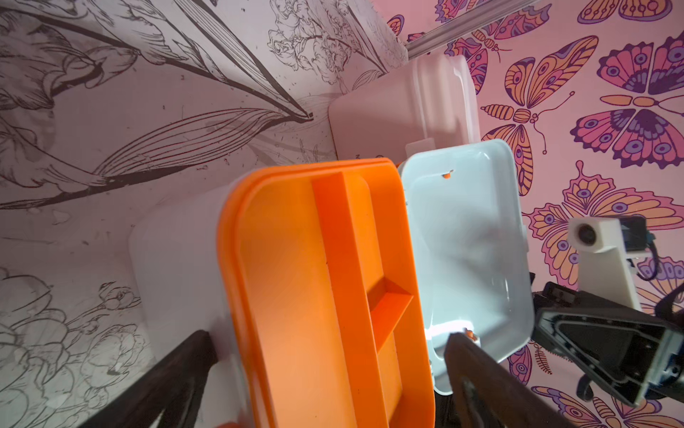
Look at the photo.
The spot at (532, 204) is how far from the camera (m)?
Roughly 0.576 m.
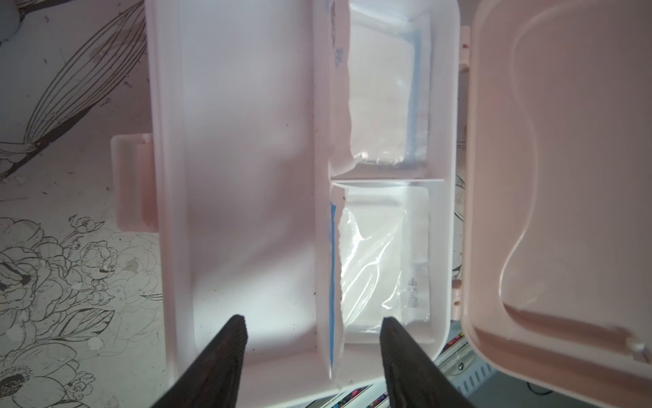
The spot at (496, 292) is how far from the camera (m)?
Roughly 0.144 m.
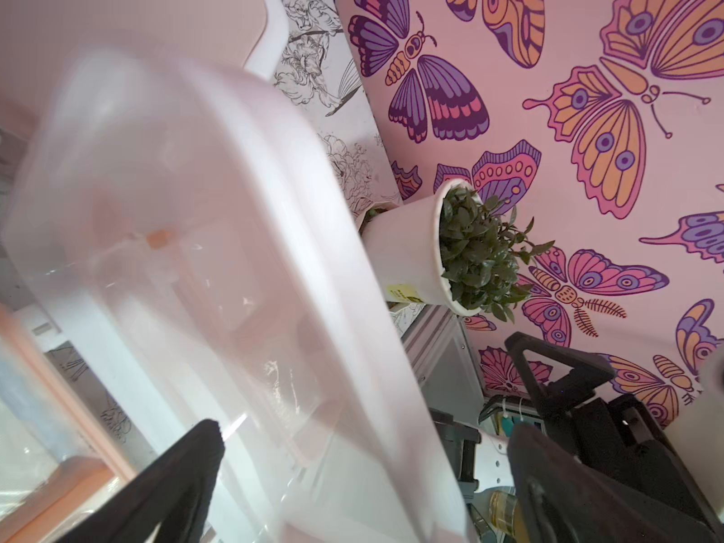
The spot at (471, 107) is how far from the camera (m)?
Roughly 0.447 m.
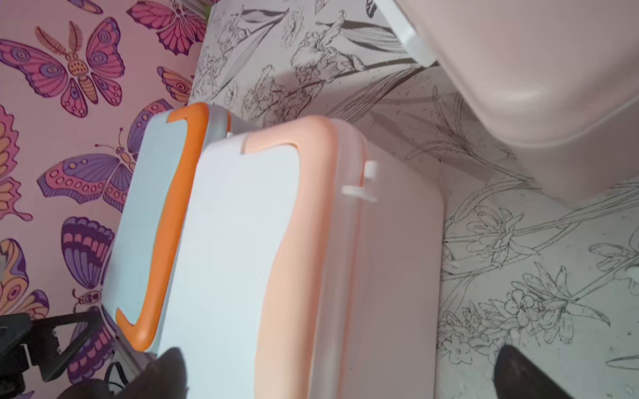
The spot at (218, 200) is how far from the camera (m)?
Roughly 0.225 m.
